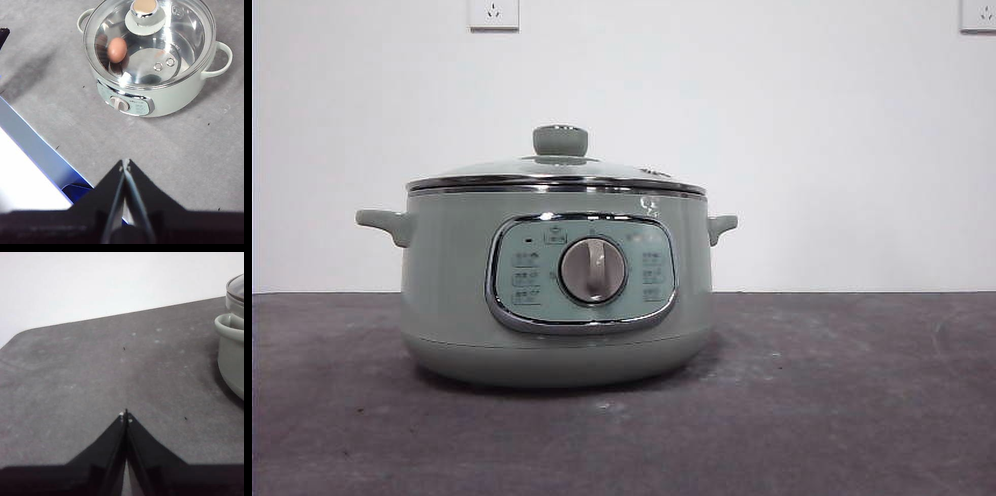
Compute the depth of the pot at column 162, row 99 in camera coordinates. Report lengths in centimeters. Roughly is fine.
approximately 40 cm
How far is the egg at column 117, row 49 from me, looking through this camera? Report lengths in centimeters. Roughly is fine.
approximately 47 cm
Report the depth value at the counter at column 223, row 153. Report lengths in centimeters. Roughly is fine.
approximately 45 cm
The spot at column 100, row 17 is how far from the camera? Report lengths in centimeters. Roughly is fine.
approximately 45 cm
Which is farther from the spot the photo was taken from, the spot at column 226, row 193 or the spot at column 63, row 120?
the spot at column 63, row 120
The spot at column 215, row 136 to the spot at column 226, row 193, how far? Report lengths in centimeters. Roughly is fine.
approximately 11 cm
From this vantage point, how far off is the spot at column 230, row 58? Report lengths in centimeters. Roughly is fine.
approximately 39 cm
Judging by depth only, is the spot at column 215, row 136 nearer to the viewer than the spot at column 70, row 103? Reply YES or NO.
YES
